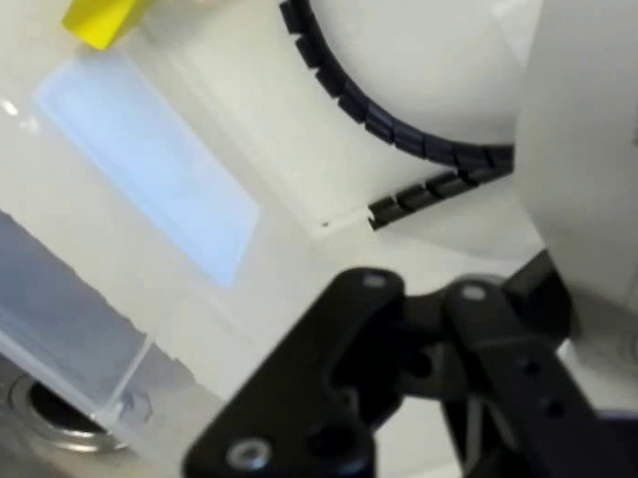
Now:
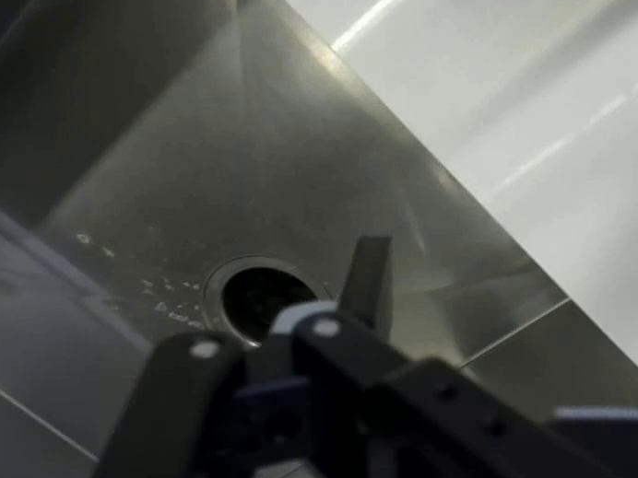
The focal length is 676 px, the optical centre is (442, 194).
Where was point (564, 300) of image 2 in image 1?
hidden
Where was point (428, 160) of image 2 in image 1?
hidden
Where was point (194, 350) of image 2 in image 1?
on the gripper
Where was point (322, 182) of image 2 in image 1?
hidden
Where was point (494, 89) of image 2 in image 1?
hidden
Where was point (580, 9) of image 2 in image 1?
hidden
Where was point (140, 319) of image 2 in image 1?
out of view
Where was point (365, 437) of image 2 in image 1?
on the gripper
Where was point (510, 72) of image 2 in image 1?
hidden
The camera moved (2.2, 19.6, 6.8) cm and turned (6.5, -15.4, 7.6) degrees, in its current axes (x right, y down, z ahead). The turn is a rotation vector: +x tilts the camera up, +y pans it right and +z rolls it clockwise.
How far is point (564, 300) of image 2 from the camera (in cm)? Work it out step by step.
Match in image 1: hidden, so can't triangulate
Depth by eye ≈ 52.0 cm
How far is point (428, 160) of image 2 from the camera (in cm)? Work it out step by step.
Match in image 1: hidden, so can't triangulate
Depth by eye ≈ 48.5 cm
